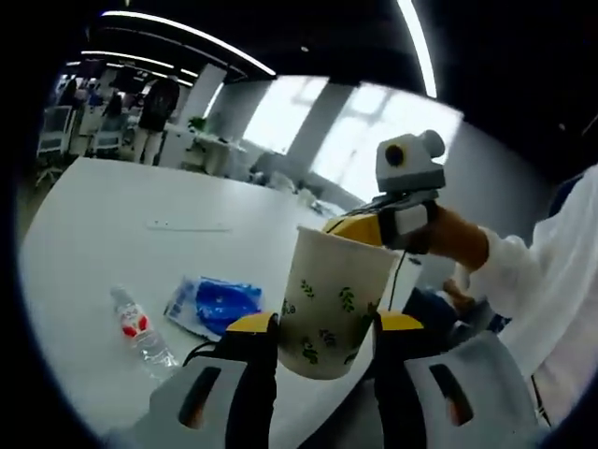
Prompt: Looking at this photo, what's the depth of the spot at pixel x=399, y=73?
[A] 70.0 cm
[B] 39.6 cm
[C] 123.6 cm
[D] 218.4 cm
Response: D

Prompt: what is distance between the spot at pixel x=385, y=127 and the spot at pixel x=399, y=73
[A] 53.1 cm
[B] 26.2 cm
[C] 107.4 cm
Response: C

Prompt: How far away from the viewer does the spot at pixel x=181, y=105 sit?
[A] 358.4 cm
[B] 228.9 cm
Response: A

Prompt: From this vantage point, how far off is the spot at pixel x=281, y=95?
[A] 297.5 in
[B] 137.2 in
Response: B

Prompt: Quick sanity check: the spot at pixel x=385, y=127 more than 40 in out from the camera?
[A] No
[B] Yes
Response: B

